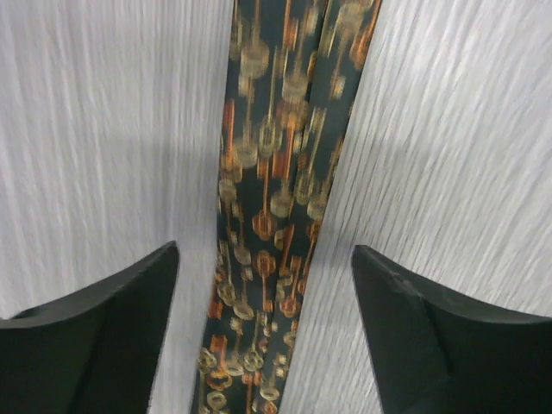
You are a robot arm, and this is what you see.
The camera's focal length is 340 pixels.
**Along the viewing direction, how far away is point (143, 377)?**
about 10.7 centimeters

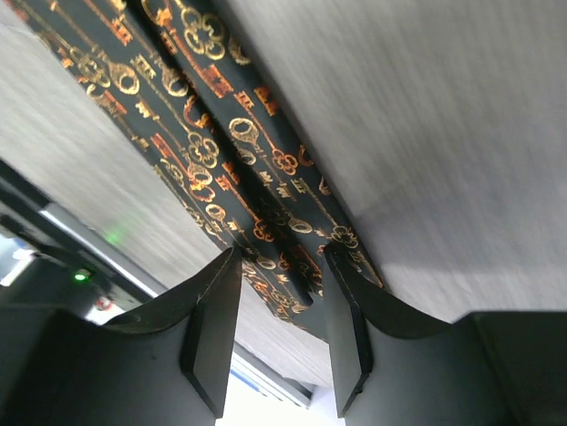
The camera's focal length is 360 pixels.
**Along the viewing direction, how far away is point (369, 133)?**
about 9.9 centimeters

